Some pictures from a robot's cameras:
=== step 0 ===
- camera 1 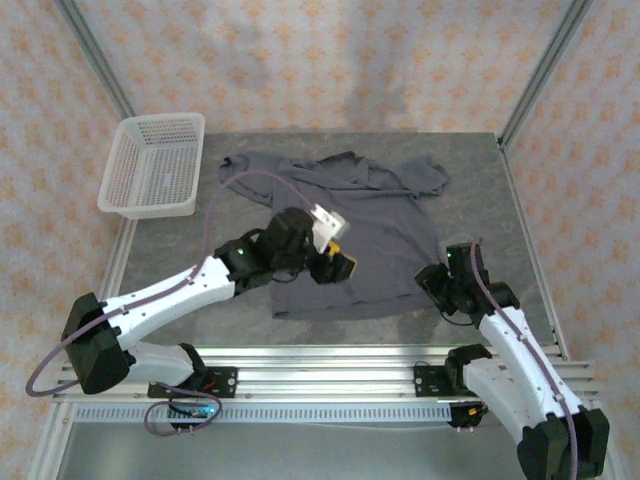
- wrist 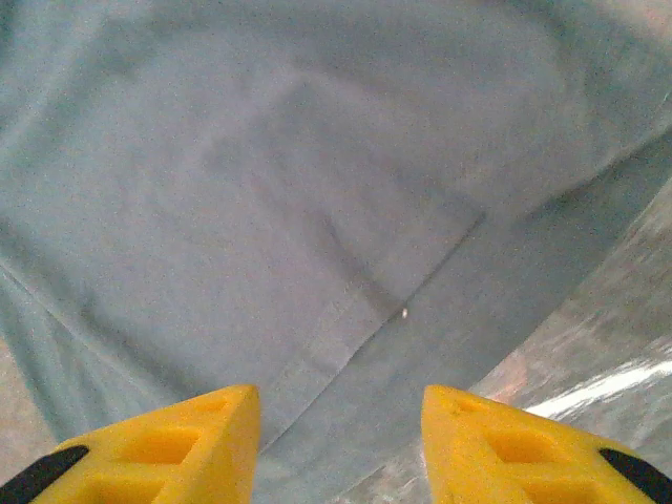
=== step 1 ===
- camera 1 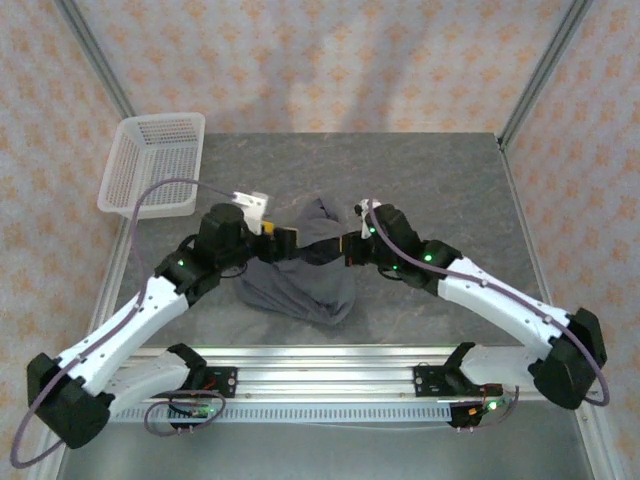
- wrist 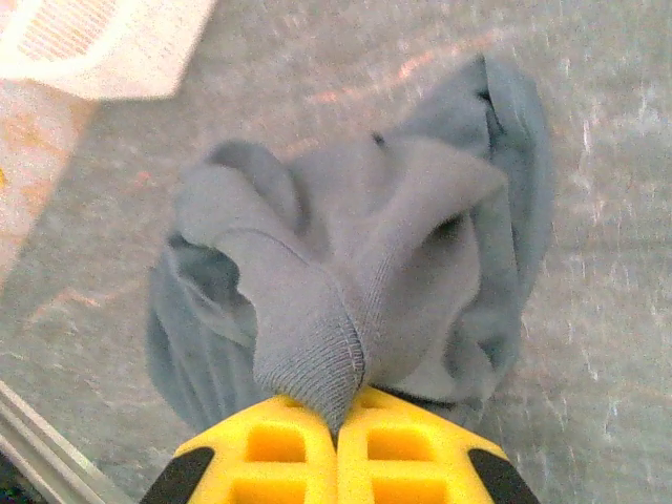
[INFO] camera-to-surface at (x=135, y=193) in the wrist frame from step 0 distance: 9.5 in.
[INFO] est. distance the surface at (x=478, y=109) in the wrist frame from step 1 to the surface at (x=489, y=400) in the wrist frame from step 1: 7.7 in.
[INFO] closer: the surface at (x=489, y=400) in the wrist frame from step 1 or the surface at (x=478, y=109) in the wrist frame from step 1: The surface at (x=489, y=400) in the wrist frame from step 1.
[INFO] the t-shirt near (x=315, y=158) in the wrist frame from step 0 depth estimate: 6.8 in.
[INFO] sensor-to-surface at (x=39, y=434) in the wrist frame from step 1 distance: 16.0 in.
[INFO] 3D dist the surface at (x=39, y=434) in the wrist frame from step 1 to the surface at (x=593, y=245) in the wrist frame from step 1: 20.5 in.
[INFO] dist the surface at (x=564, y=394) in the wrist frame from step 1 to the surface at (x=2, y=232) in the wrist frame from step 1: 28.0 in.
